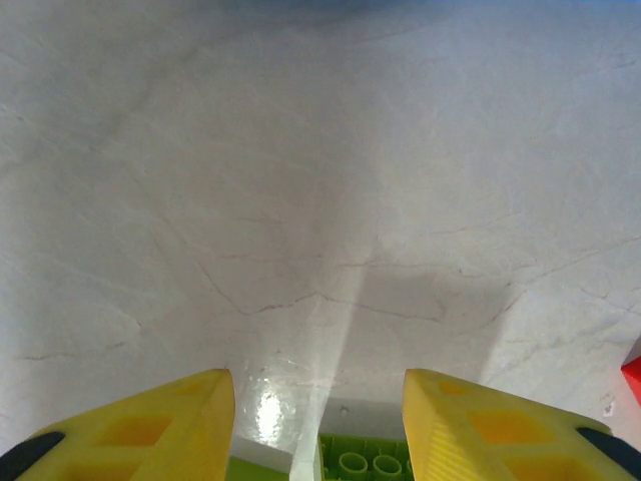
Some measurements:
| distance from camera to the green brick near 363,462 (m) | 0.177 |
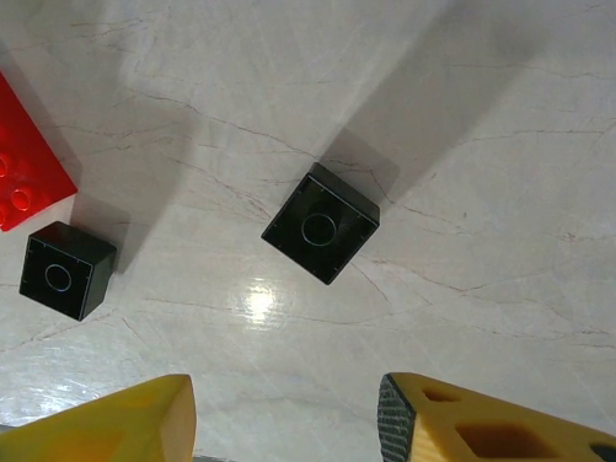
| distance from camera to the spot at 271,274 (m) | 0.212 |
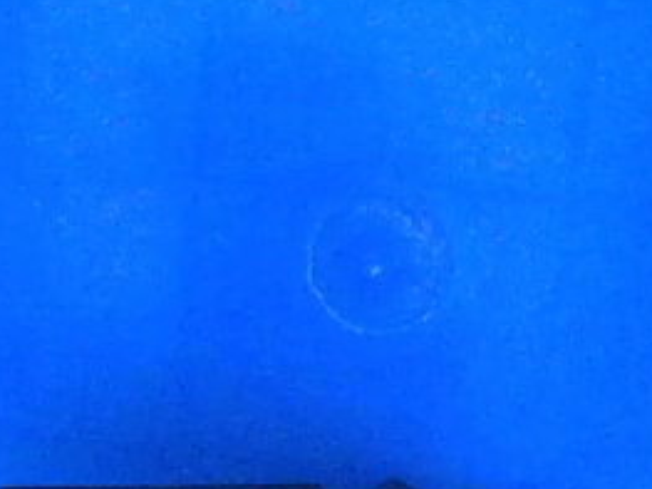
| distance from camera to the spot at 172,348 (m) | 0.114 |
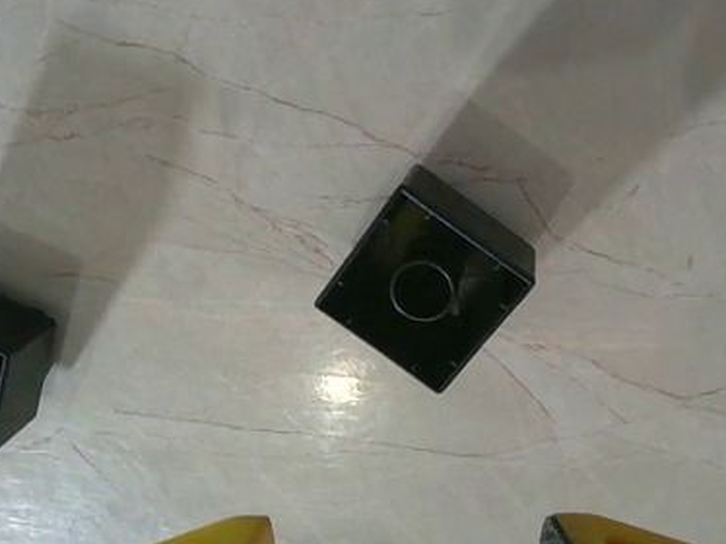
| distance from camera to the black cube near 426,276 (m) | 0.148 |
